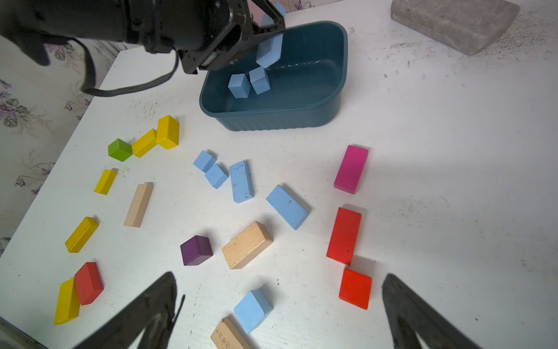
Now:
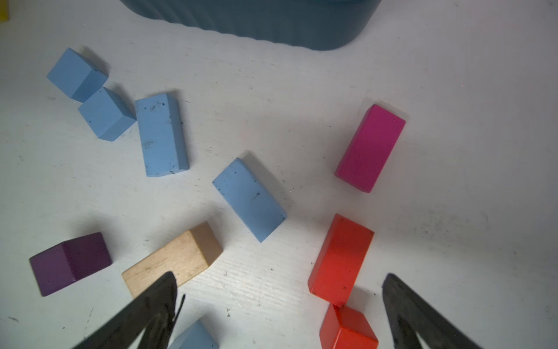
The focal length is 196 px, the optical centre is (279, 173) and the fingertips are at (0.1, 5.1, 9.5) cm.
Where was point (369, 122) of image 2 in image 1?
[347, 154]
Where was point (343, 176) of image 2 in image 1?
[338, 186]
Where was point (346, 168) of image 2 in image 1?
[338, 181]
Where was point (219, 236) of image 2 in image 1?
[270, 232]
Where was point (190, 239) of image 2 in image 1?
[255, 225]
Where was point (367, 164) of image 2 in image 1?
[350, 176]
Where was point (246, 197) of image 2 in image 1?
[284, 204]
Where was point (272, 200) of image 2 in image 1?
[299, 205]
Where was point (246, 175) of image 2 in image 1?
[283, 192]
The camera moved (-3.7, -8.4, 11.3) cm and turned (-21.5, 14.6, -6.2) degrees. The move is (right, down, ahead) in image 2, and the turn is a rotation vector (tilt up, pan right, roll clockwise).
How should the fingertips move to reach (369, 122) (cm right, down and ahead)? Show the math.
Same point in image 1: (347, 154)
Lens distortion: small
Corrected for the turn = (347, 154) rotated by (21.5, -14.6, 6.2) degrees = (304, 82)
Shift in x = 304 - 369 = -65 px
Pixels from centre = 304 - 279 = 25 px
Depth = (focal length * move right - pixels from centre * move ahead) / shift = (196 * (-3.7) - 25 * 11.3) / (-65) = (-725.2 - 282.5) / (-65) = -1007.7 / (-65) = 15.5 cm
Right of the camera ≈ 7.1 cm
Down from the camera ≈ -3.8 cm
Offset = (right, down, depth) - fingertips = (7.1, -3.8, 15.5) - (0.1, 5.1, 9.5) = (7.0, -8.9, 6.0) cm
Between the fingers? no
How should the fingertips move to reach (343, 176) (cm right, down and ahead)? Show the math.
Same point in image 1: (338, 186)
Lens distortion: small
Corrected for the turn = (338, 186) rotated by (21.5, -14.6, 6.2) degrees = (290, 115)
Shift in y = 115 - 176 = -61 px
Pixels from centre = 115 - 173 = -58 px
Depth = (focal length * move down - pixels from centre * move ahead) / shift = (196 * (-8.4) - (-58) * 11.3) / (-61) = (-1646.4 - (-655.4)) / (-61) = -991 / (-61) = 16.2 cm
Right of the camera = (x - centre x) * depth / focal length = (343 - 279) * 16.2 / 196 = 5.3 cm
Down from the camera = (y - centre y) * depth / focal length = (176 - 173) * 16.2 / 196 = 0.2 cm
Offset = (right, down, depth) - fingertips = (5.3, 0.2, 16.2) - (0.1, 5.1, 9.5) = (5.2, -4.9, 6.7) cm
Between the fingers? no
